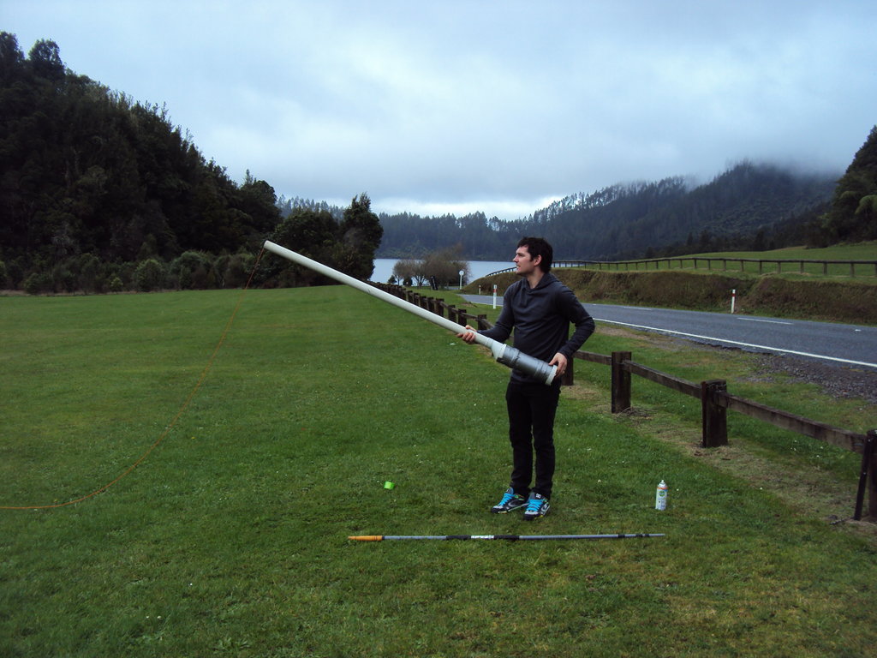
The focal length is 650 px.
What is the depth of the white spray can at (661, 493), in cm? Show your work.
Endpoints: (662, 479), (660, 511)
Real size ≈ 27.6 cm
Apparent size = sqrt((662 - 660)^2 + (511 - 479)^2) = 32 px
Depth = focal length * real size / apparent size = 650 * 27.6 / 32 = 560.6 cm
